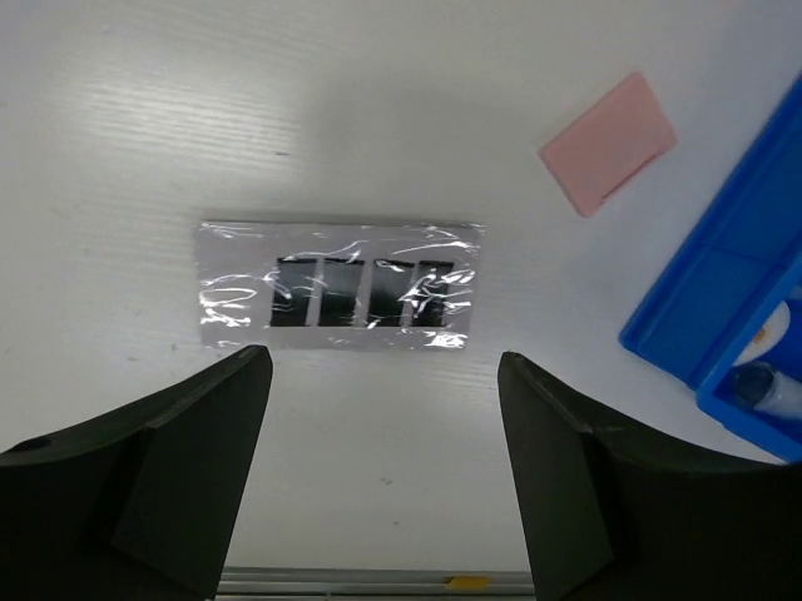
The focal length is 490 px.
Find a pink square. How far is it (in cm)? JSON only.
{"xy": [624, 132], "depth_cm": 30.4}
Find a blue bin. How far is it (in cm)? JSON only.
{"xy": [736, 268], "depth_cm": 28.9}
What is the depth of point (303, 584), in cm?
37.8
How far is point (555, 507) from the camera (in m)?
0.096
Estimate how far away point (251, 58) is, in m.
0.259
